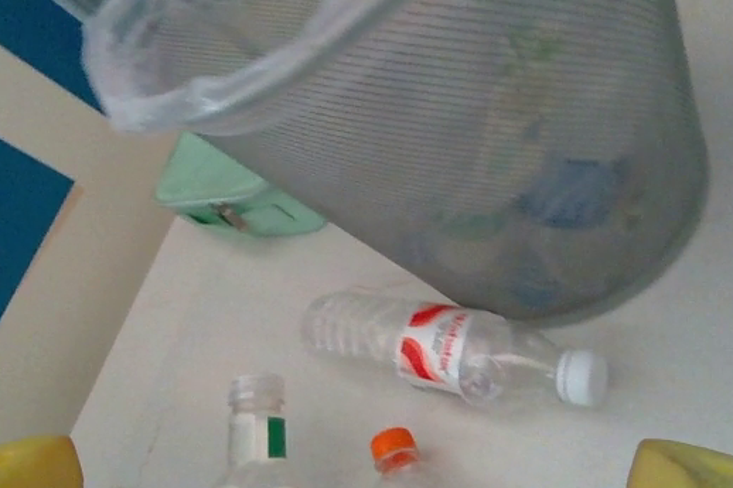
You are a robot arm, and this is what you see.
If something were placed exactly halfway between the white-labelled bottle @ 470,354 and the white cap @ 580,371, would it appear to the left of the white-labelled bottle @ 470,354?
no
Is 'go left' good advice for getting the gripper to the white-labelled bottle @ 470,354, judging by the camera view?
no
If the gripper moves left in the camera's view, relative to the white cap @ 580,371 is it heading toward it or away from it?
away from it
